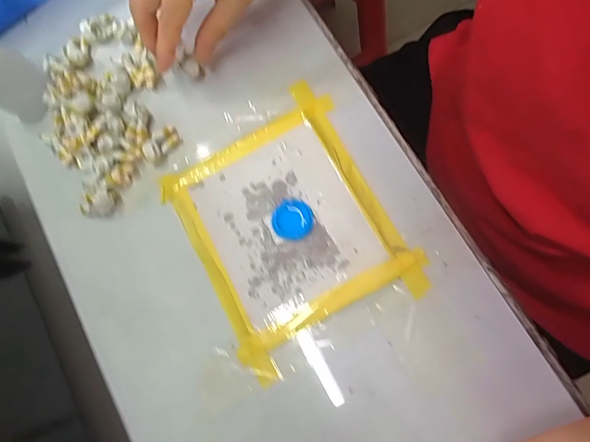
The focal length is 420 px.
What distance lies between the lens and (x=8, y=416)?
313 mm

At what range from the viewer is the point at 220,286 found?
303 mm

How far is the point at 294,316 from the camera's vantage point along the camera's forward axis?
0.949 feet

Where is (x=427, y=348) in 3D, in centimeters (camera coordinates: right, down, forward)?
(8.8, 8.5, 27.7)

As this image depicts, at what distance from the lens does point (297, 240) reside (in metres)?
0.301

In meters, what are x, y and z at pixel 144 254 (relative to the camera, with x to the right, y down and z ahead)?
(-0.115, 0.026, 0.318)

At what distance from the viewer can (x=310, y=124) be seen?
318 mm

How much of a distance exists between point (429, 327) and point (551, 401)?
0.268 feet

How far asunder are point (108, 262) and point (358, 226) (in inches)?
7.50

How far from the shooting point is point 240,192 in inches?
12.44

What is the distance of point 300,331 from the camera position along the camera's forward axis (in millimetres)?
287

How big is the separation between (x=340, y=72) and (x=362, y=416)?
0.827 feet

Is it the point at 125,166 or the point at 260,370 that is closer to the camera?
the point at 260,370

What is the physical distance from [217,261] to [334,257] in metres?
0.086

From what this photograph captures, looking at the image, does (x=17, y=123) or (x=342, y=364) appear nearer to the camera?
(x=342, y=364)

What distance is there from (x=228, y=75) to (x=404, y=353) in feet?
0.827

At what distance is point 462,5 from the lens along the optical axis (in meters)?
1.130

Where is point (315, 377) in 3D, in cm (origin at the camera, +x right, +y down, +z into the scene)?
(1.4, 10.6, 28.2)

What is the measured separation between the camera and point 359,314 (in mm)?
287

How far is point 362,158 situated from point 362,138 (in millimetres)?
15

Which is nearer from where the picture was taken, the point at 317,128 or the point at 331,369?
the point at 331,369

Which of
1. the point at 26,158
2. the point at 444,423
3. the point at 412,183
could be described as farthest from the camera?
the point at 26,158

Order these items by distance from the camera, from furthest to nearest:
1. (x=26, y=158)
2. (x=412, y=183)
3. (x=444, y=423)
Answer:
(x=26, y=158) → (x=412, y=183) → (x=444, y=423)
